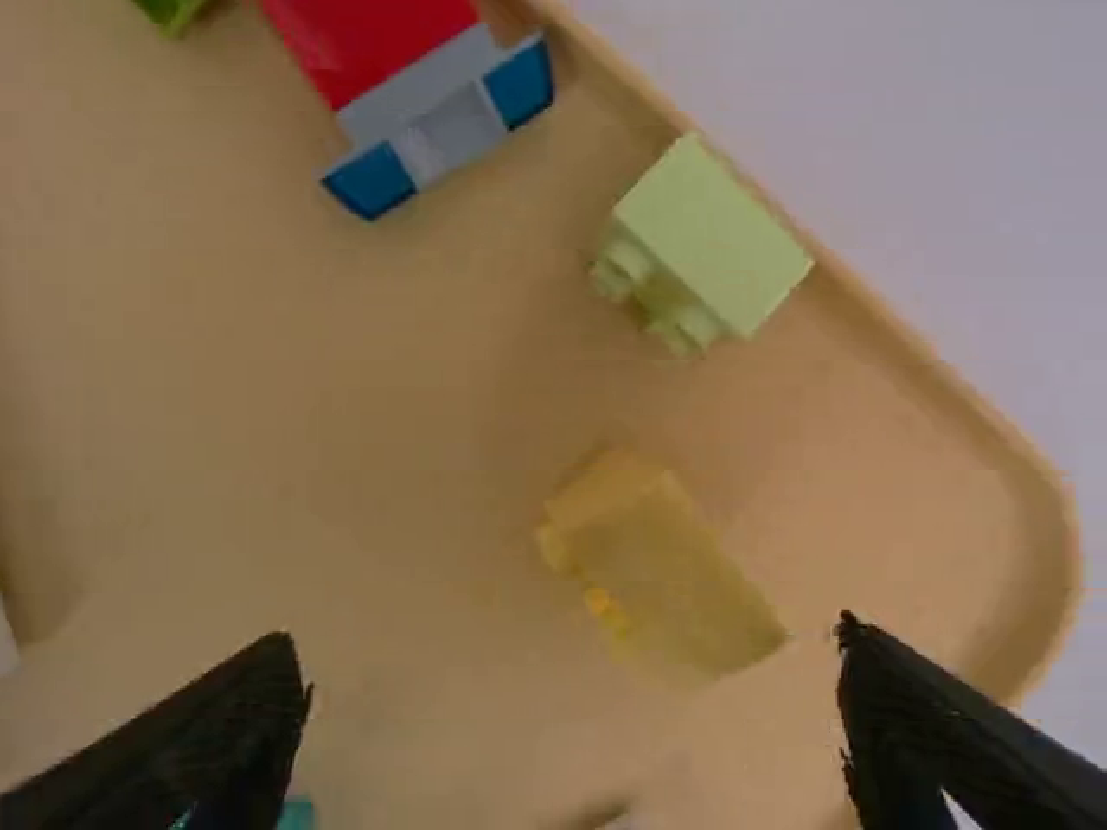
Can you estimate how long the pale green block @ (704, 229) is in m? Round it. Number only. Answer: 0.03
Measure the width of the pale green block @ (704, 229) from the image. Report lengths in m. Round it. Number only. Answer: 0.02
Judging from the image, how far is the pale green block @ (704, 229) from the tray @ (294, 415) in m? Round it. Number only. Answer: 0.09
Find the depth of the tray. Report lengths in m. Round it. Number only. Answer: 0.14
What's the camera's distance to the pale green block @ (704, 229) in m? Round it. Number only. Answer: 0.12
